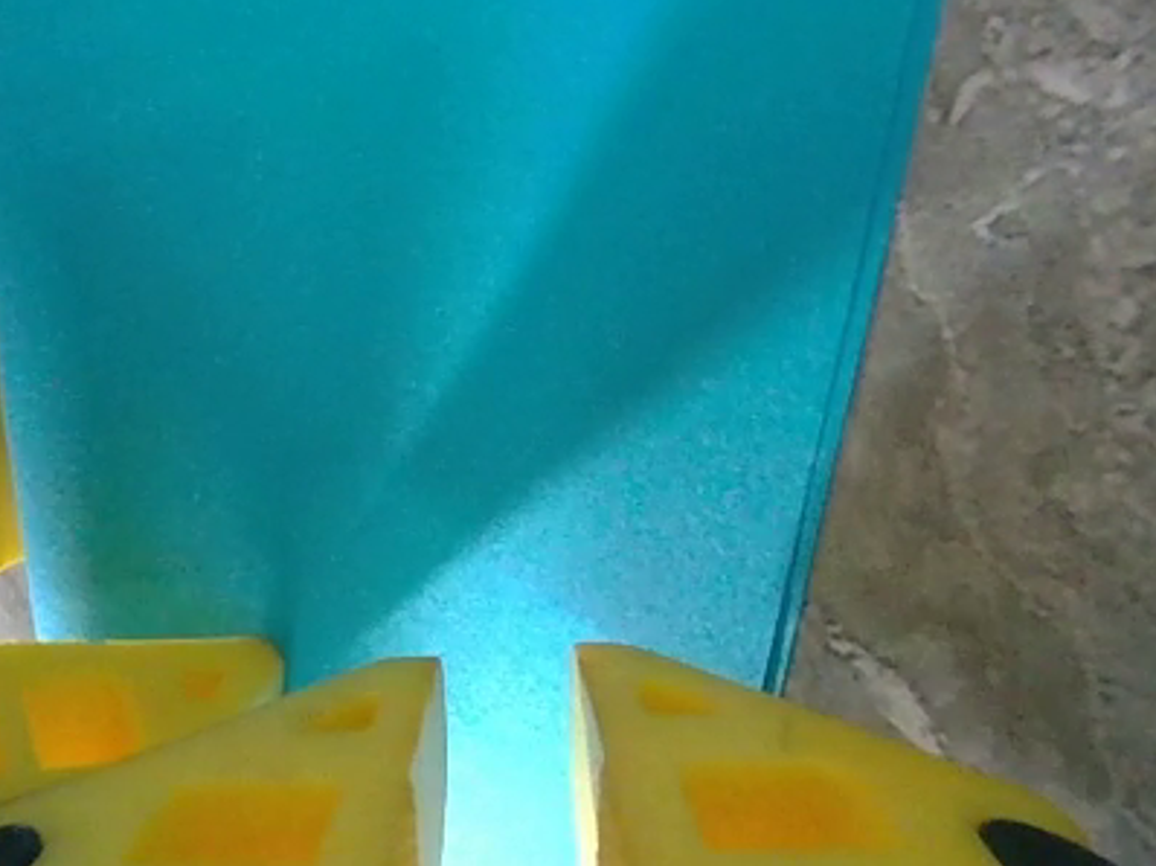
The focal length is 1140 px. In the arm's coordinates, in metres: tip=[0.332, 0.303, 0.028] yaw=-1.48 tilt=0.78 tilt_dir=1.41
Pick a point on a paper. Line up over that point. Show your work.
Paper: at (437, 100)
Going straight down, the gripper lands at: (584, 654)
Error right in the image ≈ -0.012 m
Error up in the image ≈ 0.048 m
Image right, in the arm's axes = (cos(yaw), sin(yaw)) = (cos(-1.48), sin(-1.48)) = (0.091, -0.996)
Image up, in the arm's axes = (-sin(yaw), cos(yaw)) = (0.996, 0.091)
Move = error right × image right + error up × image up = -0.012 × (0.091, -0.996) + 0.048 × (0.996, 0.091) = (0.047, 0.016) m
New position = tip + move = (0.332, 0.303) + (0.047, 0.016) = (0.379, 0.319) m
Length of the move = √(0.047² + 0.016²) = 0.050 m
Lined up to begin with (within 0.02 m)? 0.050 ≥ 0.02, so no
